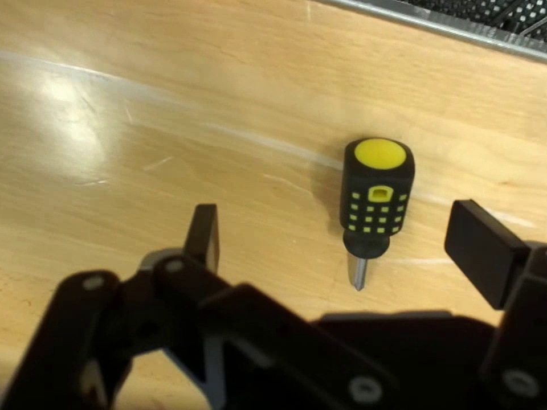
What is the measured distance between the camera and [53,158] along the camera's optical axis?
23.4 centimetres

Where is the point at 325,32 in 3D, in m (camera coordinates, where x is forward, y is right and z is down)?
(0.178, 0.022, -0.073)

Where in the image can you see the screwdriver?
(378, 199)

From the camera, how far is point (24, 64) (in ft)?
0.686

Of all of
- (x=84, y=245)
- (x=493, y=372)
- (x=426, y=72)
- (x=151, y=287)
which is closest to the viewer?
(x=493, y=372)

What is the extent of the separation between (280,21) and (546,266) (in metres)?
0.137

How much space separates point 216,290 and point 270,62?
0.122 meters

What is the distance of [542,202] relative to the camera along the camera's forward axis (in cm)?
20.6

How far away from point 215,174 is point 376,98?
9.0cm

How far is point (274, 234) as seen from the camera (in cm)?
24.2

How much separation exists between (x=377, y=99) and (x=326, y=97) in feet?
0.076

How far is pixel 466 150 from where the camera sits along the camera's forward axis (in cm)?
19.7

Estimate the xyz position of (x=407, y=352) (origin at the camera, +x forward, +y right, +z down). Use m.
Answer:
(0.083, 0.027, 0.030)

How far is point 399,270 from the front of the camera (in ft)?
0.798

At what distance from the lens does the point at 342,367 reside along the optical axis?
0.072 meters

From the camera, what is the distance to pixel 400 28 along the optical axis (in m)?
0.175

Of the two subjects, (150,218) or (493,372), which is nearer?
(493,372)

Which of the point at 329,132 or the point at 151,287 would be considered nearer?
the point at 151,287
